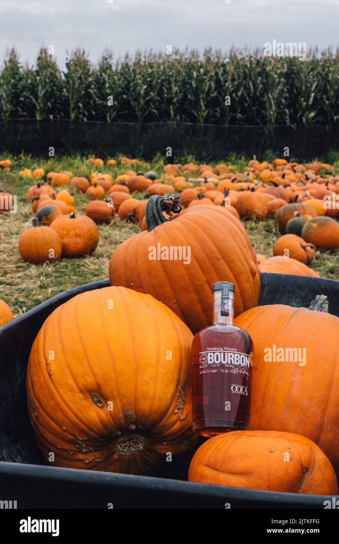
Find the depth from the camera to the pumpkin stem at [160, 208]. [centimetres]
around 164.5 cm

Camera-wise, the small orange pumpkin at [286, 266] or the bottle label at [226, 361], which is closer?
the bottle label

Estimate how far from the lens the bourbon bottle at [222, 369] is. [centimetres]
around 120.9 cm

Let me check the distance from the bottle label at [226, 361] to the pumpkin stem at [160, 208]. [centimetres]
around 52.7 cm

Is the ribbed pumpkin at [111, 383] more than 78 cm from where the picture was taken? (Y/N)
Y

